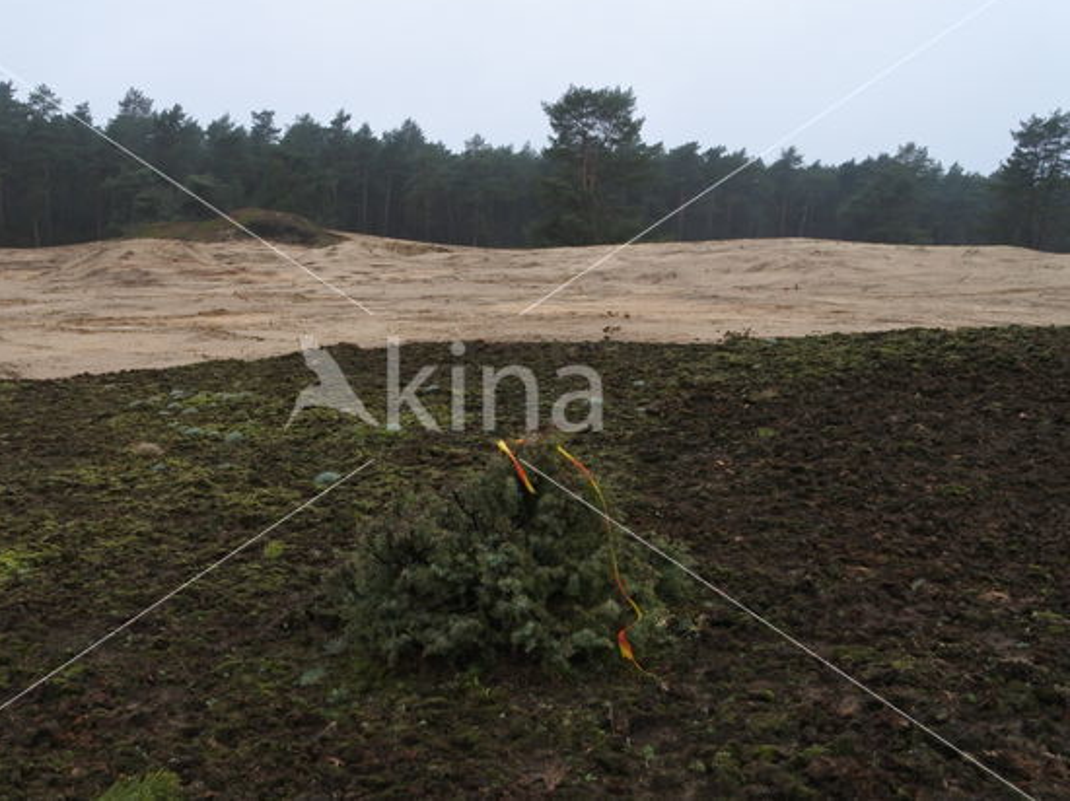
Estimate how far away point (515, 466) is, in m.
3.076
